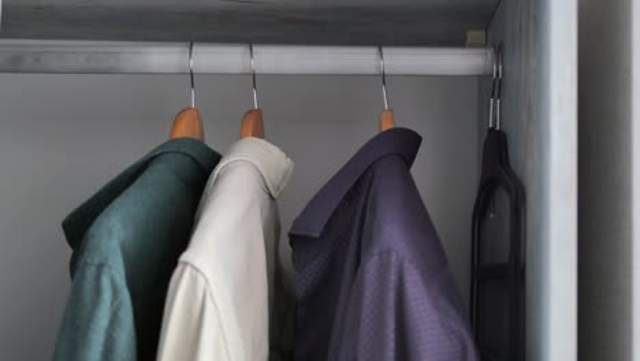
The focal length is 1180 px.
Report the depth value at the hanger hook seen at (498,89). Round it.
The camera is 122 cm from the hanger hook seen at (498,89).
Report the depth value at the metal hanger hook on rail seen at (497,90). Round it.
The camera is 123 cm from the metal hanger hook on rail seen at (497,90).
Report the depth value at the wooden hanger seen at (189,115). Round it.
The camera is 119 cm from the wooden hanger seen at (189,115).
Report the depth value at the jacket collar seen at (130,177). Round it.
The camera is 110 cm from the jacket collar seen at (130,177).
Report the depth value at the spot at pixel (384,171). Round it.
The camera is 110 cm from the spot at pixel (384,171).
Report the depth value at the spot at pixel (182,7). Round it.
The camera is 129 cm from the spot at pixel (182,7).
